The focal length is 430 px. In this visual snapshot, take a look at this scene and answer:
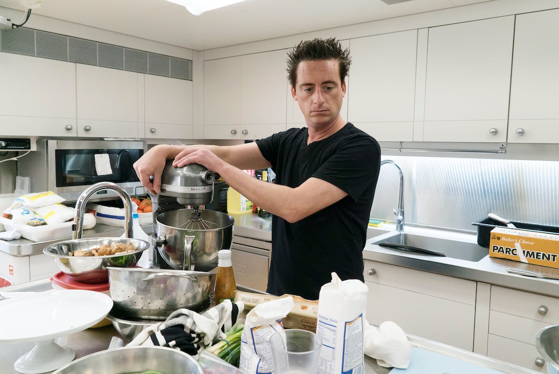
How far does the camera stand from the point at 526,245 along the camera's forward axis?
6.67ft

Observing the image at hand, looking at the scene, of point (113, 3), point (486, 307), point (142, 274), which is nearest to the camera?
point (142, 274)

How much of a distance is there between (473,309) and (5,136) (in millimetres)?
2830

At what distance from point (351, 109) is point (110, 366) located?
2275 mm

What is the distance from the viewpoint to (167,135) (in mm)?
3490

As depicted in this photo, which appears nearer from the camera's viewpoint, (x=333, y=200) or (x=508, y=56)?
(x=333, y=200)

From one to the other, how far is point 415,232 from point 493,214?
50cm

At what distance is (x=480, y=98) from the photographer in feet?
7.49

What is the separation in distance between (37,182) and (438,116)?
258 centimetres

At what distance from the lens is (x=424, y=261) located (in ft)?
6.83

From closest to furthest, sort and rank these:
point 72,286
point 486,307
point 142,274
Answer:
point 142,274
point 72,286
point 486,307

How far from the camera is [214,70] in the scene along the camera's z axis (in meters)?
3.55

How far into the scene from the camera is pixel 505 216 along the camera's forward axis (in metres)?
2.59

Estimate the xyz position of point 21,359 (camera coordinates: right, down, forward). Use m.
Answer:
(-0.52, 0.35, 0.86)

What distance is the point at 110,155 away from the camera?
3.02m

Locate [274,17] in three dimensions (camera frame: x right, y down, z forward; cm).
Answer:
(-3, -104, 261)

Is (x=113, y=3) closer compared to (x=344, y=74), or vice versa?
(x=344, y=74)

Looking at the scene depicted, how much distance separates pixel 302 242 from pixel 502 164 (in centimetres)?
172

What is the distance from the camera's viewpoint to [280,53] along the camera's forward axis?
10.2 feet

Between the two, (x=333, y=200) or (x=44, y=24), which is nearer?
(x=333, y=200)

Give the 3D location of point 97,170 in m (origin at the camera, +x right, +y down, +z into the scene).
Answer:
(-1.25, -0.11, 2.95)

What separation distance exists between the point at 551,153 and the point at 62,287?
2.28 m

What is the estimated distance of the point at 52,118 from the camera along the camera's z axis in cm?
278
